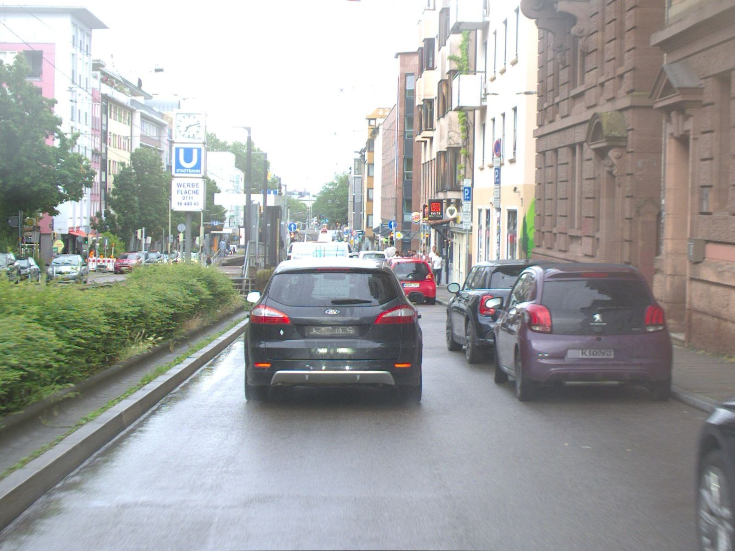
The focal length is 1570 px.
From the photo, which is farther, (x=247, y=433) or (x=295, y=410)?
(x=295, y=410)

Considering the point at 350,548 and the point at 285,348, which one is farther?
the point at 285,348

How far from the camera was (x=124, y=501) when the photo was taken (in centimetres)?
980

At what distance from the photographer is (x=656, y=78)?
2882 cm

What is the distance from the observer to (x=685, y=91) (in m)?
24.7

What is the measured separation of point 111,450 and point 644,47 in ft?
63.0

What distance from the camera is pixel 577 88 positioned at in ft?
123

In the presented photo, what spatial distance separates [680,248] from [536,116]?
2077 centimetres

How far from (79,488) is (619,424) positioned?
7.08m

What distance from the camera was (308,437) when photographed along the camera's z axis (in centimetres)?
1335

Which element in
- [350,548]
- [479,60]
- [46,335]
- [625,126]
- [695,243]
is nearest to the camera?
[350,548]

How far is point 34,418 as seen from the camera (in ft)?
37.9

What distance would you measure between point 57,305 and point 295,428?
246 centimetres

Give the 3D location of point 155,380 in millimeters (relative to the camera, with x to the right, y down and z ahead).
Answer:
(-2270, 1114, 16800)

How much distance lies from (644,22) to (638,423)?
1589 cm

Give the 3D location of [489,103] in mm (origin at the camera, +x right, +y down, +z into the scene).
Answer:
(4347, -6090, 55920)

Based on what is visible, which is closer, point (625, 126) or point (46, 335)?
point (46, 335)

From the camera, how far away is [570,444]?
13.3m

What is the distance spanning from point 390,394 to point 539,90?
30948mm

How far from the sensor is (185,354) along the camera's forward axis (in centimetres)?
2190

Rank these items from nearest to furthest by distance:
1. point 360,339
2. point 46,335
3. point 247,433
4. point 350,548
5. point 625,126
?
point 350,548
point 46,335
point 247,433
point 360,339
point 625,126

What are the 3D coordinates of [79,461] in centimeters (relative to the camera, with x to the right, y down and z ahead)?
(-198, 127, 1080)

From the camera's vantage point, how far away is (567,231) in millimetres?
39370
